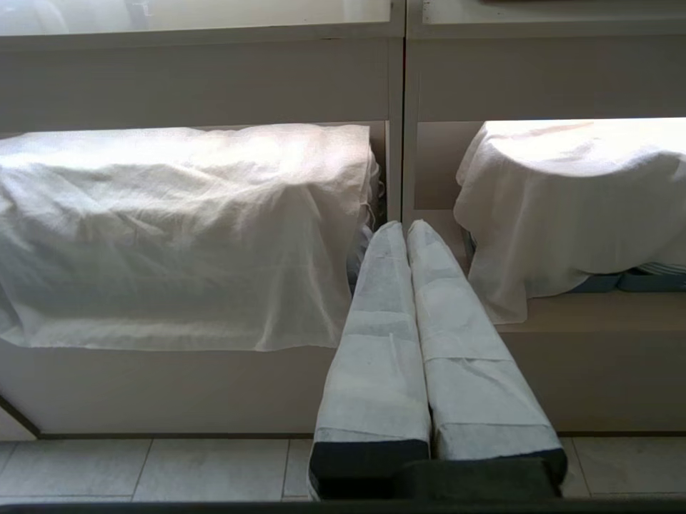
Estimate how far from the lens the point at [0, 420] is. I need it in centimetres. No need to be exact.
108 cm
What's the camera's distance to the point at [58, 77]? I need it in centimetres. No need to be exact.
52 cm
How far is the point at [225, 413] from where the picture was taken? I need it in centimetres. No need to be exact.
104 cm
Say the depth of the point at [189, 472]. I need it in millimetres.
1086 mm
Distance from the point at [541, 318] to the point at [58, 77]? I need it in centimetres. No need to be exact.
79 cm
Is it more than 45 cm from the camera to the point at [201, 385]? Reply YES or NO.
YES
